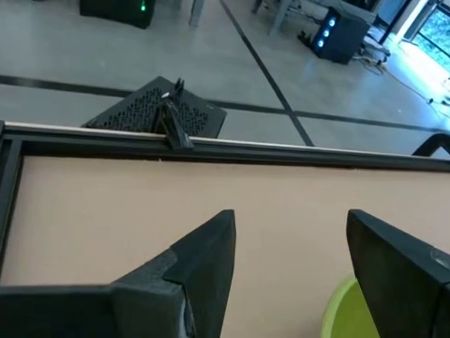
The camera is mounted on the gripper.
Looking at the image, is the lime green bowl at (347, 317) situated on the gripper's left or right?
Answer:
right
Given the gripper's current pointing direction, how far ahead of the fingertips is the lime green bowl at (347, 317) in mm? Digits only.
Answer:
81
How far above or below the gripper's pointing line is the lime green bowl at (347, 317) in the wrist camera image in mm? Digits only. Positive means up.
Answer:
-128
